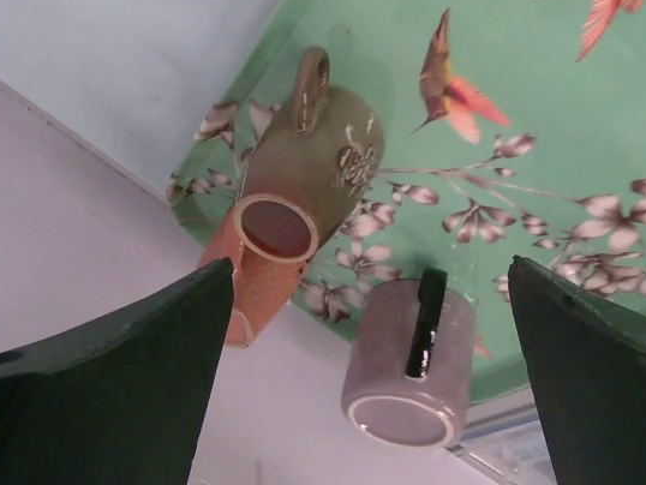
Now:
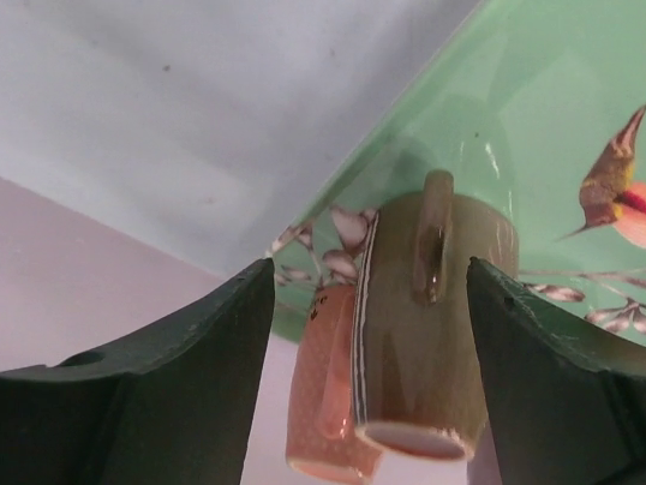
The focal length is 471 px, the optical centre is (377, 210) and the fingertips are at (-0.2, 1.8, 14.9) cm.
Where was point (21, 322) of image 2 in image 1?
out of view
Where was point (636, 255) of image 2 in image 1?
[467, 149]
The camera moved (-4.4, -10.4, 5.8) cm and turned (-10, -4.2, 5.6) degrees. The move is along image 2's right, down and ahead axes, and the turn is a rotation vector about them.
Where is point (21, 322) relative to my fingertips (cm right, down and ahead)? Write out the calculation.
In image 1: out of view, so can't triangulate
Depth ~ 28.2 cm
Right of the camera ~ -21.7 cm
Down from the camera ~ 6.8 cm
Offset = (right, down, depth) - fingertips = (-21.7, 6.8, 28.2) - (-0.2, 1.8, 14.9) = (-21.5, 5.0, 13.3) cm
Between the fingers? no
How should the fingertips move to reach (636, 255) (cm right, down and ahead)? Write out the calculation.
In image 1: (467, 149)
Lens distortion: small
Corrected for the turn = (467, 149) rotated by (10, 4.2, -5.6) degrees = (497, 50)
Shift in y = 50 - 255 = -205 px
Pixels from centre = 50 - 210 = -160 px
Depth = (focal length * move down - pixels from centre * move ahead) / shift = (471 * (-10.4) - (-160) * 5.8) / (-205) = (-4898.4 - (-928)) / (-205) = -3970.4 / (-205) = 19.4 cm
Right of the camera = (x - centre x) * depth / focal length = (636 - 377) * 19.4 / 471 = 10.7 cm
Down from the camera = (y - centre y) * depth / focal length = (255 - 210) * 19.4 / 471 = 1.9 cm
Offset = (right, down, depth) - fingertips = (10.7, 1.9, 19.4) - (-0.2, 1.8, 14.9) = (10.9, 0.1, 4.5) cm
Between the fingers? no
